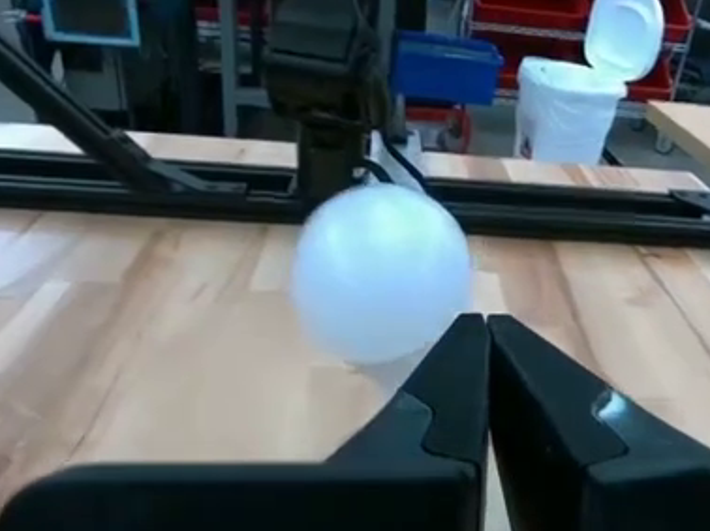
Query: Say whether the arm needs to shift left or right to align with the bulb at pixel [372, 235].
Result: left
